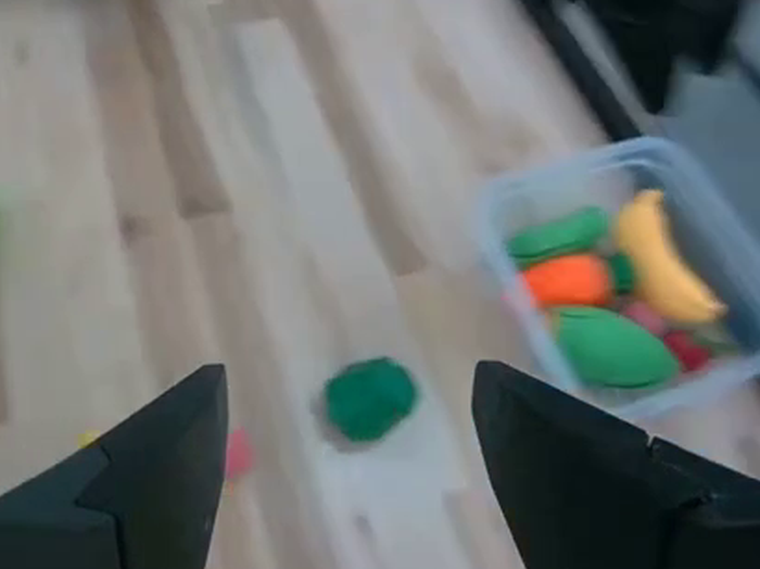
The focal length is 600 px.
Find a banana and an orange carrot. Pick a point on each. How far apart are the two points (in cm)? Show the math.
Banana: pixel (673, 290), depth ≈ 40.2 cm
Orange carrot: pixel (566, 280), depth ≈ 40.1 cm
Difference across the image ≈ 7.4 cm
Depth difference = 40.2 - 40.1 = 0.1 cm
Straight-line distance = √(difference across the image² + depth difference²) = √(7.4² + 0.1²) = 7.4 cm
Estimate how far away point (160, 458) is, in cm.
6.9
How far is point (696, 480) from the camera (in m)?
0.063
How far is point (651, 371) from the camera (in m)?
0.375
